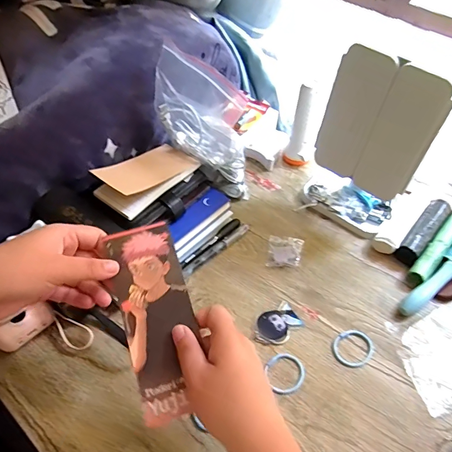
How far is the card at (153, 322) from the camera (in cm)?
35.8
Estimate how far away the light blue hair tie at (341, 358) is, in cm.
46.8
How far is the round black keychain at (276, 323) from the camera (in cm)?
48.3
